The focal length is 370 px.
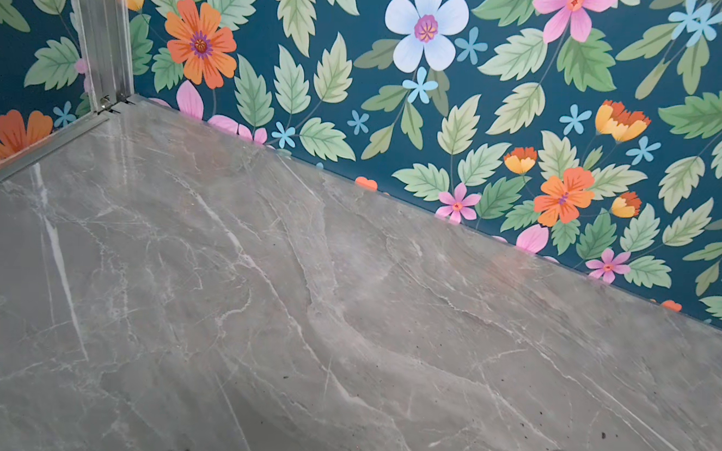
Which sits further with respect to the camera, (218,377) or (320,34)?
(320,34)

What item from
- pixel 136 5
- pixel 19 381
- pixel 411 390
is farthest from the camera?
pixel 136 5

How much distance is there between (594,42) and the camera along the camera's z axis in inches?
15.41

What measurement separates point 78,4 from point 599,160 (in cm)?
59.1

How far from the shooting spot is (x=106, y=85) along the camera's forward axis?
0.450 metres

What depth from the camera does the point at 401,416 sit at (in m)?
0.264

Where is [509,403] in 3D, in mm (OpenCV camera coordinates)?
(130, 147, 303)

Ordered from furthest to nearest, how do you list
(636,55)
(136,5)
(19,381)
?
(136,5) > (636,55) > (19,381)

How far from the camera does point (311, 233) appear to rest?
0.388 meters

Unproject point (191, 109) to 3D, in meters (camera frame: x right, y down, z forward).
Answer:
(-0.219, -0.138, 0.496)

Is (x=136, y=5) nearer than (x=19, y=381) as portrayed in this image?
No

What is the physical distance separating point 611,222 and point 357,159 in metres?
0.350

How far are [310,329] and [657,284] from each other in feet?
1.723

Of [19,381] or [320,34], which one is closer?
[19,381]

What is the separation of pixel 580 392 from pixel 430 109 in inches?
13.01

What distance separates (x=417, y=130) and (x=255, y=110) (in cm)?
20.7

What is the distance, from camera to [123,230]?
316 mm

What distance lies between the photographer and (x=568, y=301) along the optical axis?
448 millimetres

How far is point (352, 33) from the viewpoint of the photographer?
1.389 feet

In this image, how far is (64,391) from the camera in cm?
21.2

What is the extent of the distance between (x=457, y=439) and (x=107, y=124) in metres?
0.462

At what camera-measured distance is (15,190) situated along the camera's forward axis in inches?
12.42

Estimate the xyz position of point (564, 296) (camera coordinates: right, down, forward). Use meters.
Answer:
(0.260, 0.087, 0.453)
